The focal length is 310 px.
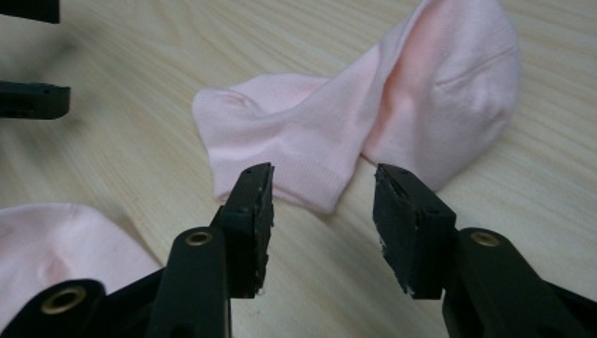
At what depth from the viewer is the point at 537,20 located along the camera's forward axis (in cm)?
15.8

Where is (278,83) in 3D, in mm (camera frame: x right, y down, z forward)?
(-11, -48, 170)

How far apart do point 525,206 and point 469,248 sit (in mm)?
85

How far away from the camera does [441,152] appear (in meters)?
0.133

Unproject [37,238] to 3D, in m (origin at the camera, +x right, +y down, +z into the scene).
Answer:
(-0.126, 0.033, 0.147)

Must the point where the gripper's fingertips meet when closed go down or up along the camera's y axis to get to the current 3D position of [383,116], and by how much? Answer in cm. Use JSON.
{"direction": "up", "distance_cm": 3.3}

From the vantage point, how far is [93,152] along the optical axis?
0.186m

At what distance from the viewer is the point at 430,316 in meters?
0.119

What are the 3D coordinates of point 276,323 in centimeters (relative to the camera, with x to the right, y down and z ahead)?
(-0.9, 6.5, 12.9)

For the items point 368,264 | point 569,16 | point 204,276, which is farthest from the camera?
point 569,16

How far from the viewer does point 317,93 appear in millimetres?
160

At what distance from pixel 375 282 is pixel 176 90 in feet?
0.519

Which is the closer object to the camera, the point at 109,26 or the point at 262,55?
the point at 262,55

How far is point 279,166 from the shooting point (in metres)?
0.156

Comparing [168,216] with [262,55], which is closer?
[168,216]

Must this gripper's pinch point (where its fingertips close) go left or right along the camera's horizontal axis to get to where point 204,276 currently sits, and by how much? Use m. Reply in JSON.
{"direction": "left", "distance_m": 0.027}

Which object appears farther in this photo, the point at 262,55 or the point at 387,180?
the point at 262,55

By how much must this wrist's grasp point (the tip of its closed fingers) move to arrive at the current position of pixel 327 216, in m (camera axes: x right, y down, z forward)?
(0.005, 0.013, 0.029)

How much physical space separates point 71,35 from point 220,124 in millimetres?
168

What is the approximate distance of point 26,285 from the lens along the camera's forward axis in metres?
0.143

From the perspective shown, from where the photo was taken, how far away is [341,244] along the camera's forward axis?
13.6 cm

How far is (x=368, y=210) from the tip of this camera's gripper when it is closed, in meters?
0.037

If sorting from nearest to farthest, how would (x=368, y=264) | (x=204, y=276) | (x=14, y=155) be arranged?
(x=204, y=276)
(x=368, y=264)
(x=14, y=155)

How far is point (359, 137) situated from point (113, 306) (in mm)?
117

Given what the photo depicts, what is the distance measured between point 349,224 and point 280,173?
1.67 inches

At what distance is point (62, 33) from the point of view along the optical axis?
0.241 meters

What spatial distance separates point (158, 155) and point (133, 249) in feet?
0.178
